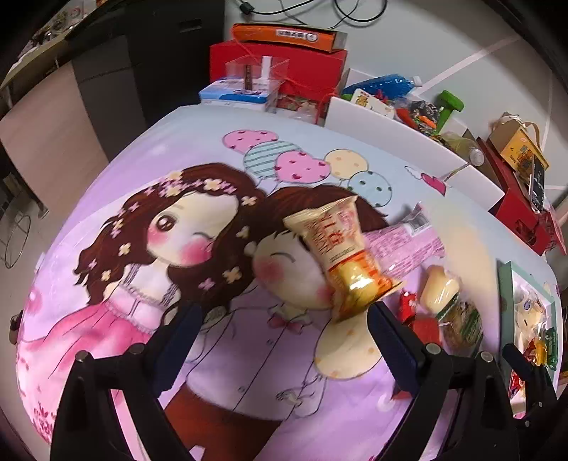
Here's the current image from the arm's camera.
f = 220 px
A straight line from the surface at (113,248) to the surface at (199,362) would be 13.6cm long.
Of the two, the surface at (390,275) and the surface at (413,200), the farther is the surface at (413,200).
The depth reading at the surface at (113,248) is 16.5cm.
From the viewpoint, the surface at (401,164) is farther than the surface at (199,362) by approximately 14.3cm.
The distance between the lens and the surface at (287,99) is 42.9cm.
